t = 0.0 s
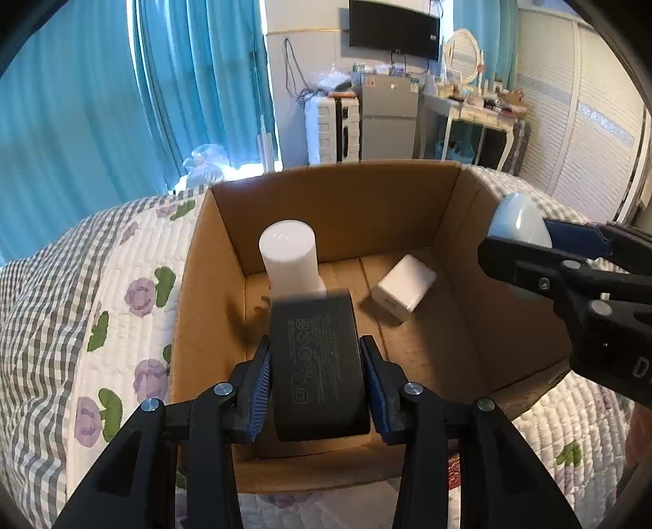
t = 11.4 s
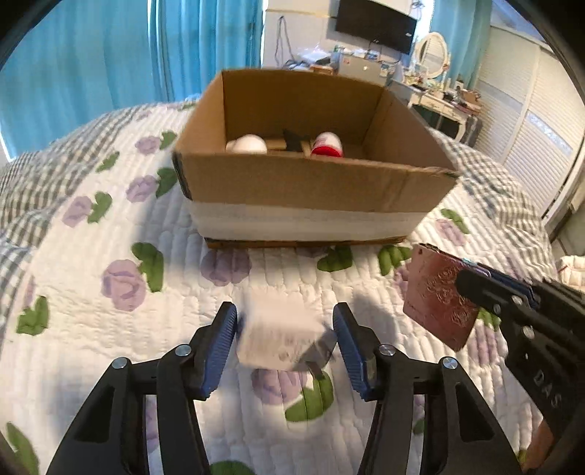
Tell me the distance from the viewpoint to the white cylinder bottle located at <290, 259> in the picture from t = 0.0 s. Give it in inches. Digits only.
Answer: 5.2
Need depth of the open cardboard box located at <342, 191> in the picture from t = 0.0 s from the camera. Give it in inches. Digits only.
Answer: 7.4
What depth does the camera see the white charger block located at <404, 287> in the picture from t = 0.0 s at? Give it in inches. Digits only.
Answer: 8.1
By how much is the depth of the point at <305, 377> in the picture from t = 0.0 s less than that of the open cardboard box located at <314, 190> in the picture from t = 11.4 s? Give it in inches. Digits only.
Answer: 2.0
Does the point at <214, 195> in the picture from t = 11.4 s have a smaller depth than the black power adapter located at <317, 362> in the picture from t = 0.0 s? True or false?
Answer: false
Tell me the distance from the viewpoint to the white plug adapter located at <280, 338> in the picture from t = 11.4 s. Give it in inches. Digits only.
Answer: 4.1
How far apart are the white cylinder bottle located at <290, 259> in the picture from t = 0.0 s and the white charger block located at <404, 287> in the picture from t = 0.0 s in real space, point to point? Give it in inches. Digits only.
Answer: 4.5
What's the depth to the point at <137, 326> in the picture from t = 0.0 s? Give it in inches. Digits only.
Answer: 7.9
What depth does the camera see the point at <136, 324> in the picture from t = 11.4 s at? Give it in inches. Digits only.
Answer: 5.6
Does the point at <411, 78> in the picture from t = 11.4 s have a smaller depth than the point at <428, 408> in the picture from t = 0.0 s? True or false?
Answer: false
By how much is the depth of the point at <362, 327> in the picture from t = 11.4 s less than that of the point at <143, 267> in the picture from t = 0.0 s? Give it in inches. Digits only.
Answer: 5.9
